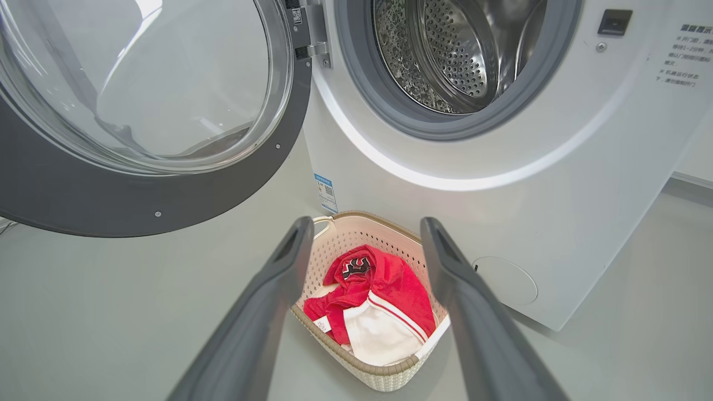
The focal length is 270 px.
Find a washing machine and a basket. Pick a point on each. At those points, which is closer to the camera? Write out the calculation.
Washing machine: pixel (496, 116), depth ~ 35.5 cm
Basket: pixel (355, 229), depth ~ 57.1 cm
Comparison: 35.5 < 57.1
Closer: washing machine
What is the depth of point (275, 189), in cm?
93.5
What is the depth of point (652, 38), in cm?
22.0
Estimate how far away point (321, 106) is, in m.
0.533
